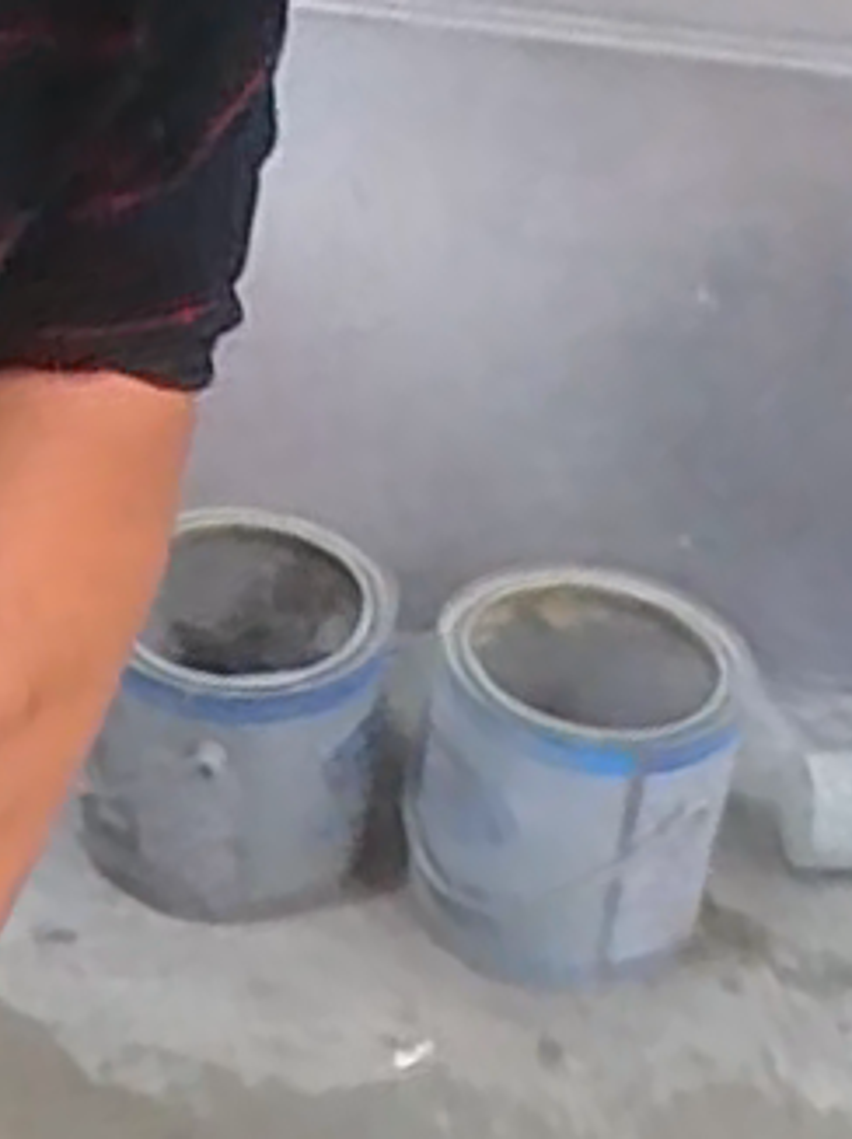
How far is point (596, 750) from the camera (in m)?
0.984
